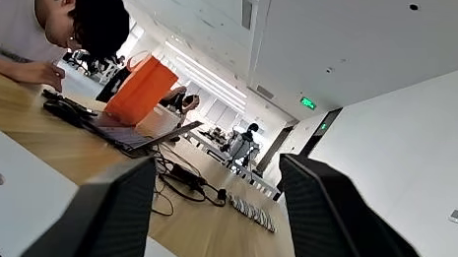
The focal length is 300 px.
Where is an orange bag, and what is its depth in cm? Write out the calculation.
Location: (150, 81)
Endpoints: (126, 81), (155, 104)
Apparent span = sqrt((155 - 126)^2 + (104 - 81)^2) = 37 px
Real span: about 13.0 cm
Depth = focal length * real span / apparent span = 300 * 13.0 / 37 = 105.4 cm
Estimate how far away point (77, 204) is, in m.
0.068
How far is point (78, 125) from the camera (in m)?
0.795
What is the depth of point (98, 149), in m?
0.738
